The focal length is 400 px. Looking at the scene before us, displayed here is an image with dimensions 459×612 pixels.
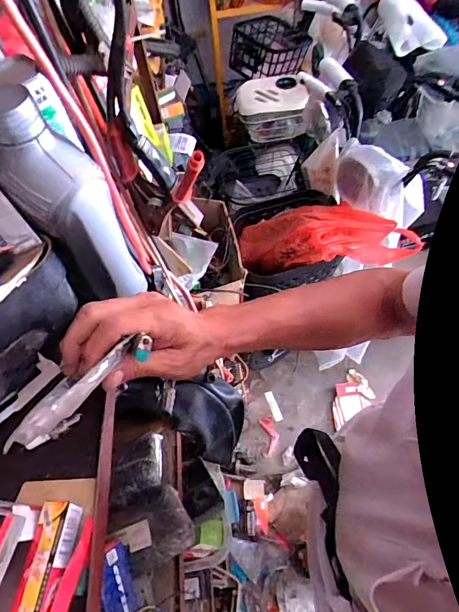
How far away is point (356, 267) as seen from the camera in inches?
45.34

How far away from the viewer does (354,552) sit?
0.366 m

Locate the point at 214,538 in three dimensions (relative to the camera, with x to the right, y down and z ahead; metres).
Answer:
(-0.031, 0.469, 0.808)

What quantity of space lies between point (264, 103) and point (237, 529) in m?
1.612

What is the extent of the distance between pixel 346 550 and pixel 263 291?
0.826m

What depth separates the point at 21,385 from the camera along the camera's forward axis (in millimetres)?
405

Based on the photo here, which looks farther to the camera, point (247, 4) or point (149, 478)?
point (247, 4)

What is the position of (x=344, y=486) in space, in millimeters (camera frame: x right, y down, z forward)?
(141, 220, 489)

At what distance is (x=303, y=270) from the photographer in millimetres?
1126

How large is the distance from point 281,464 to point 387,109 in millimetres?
1239

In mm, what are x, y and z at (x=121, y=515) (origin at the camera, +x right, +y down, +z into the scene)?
(-163, 316, 604)

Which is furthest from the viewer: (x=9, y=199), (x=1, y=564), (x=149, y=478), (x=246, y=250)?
(x=246, y=250)

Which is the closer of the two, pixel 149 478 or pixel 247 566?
pixel 149 478

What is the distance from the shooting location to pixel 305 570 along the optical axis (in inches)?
51.83

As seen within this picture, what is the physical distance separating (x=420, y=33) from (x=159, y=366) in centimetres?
135.8

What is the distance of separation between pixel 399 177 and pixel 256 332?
31.60 inches

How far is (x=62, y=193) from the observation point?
312mm

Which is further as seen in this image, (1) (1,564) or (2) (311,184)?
(2) (311,184)

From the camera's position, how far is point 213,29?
6.568ft

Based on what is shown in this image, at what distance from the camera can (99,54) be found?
31.9 cm

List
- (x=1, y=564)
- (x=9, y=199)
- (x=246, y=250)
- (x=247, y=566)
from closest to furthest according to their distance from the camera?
1. (x=1, y=564)
2. (x=9, y=199)
3. (x=246, y=250)
4. (x=247, y=566)

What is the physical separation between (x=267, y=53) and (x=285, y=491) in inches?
71.94

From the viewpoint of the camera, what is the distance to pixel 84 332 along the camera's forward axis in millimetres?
323
